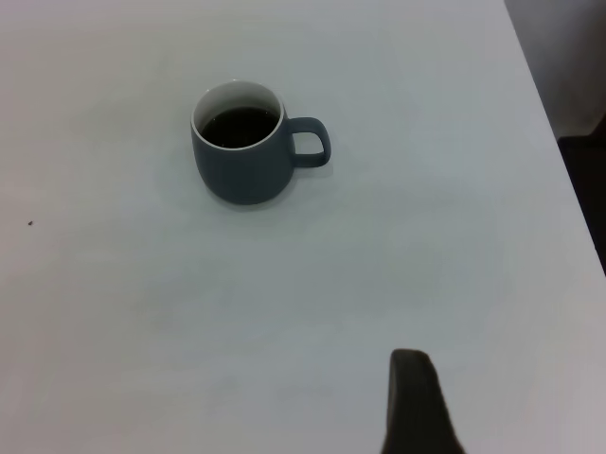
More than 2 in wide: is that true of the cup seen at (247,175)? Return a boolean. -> true
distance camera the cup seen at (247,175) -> 53.0 cm
